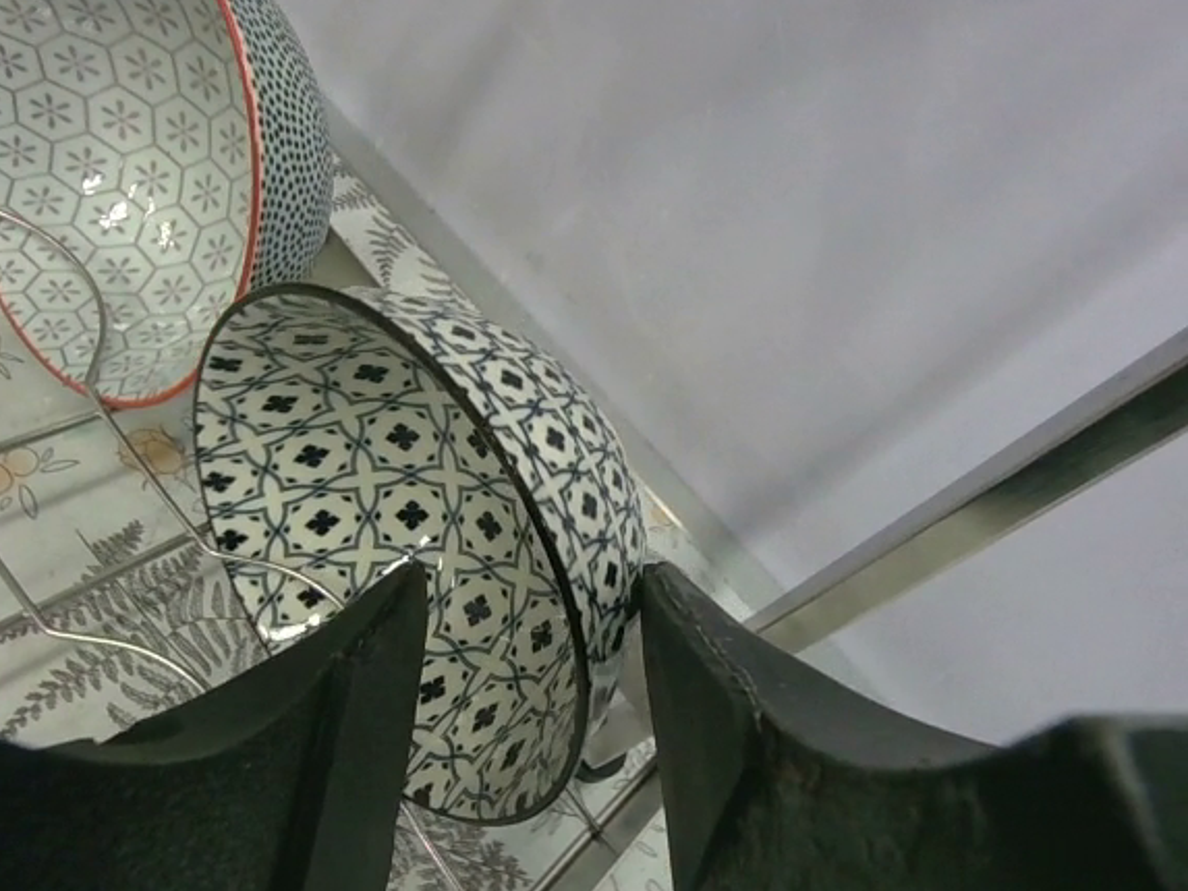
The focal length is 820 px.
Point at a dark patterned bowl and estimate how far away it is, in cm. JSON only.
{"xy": [380, 427], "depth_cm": 20.0}
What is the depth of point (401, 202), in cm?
38.6
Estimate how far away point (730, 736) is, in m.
0.080
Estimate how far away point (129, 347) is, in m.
0.220
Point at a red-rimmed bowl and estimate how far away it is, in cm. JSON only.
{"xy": [135, 110], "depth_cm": 23.0}
